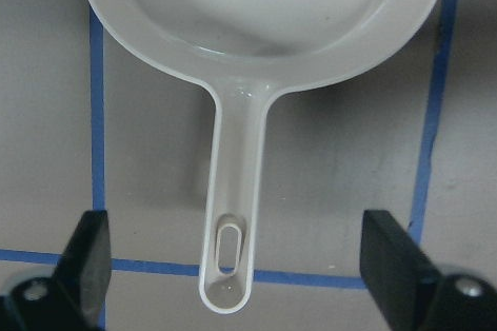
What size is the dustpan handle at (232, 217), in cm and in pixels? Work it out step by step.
Real size ≈ 12.7 cm
Edges: (225, 312), (242, 84)
Size in pixels = √((242 - 225)² + (312 - 84)²) = 229 px
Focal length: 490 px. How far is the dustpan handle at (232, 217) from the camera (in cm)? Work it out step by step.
Depth = focal length × real size / size in pixels = 490 × 12.7 / 229 = 27.2 cm
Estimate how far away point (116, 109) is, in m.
0.359
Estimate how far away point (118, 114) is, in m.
0.360
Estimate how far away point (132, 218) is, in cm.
37.5
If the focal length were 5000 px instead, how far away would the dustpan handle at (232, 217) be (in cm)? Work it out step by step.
Depth = focal length × real size / size in pixels = 5000 × 12.7 / 229 = 277.3 cm
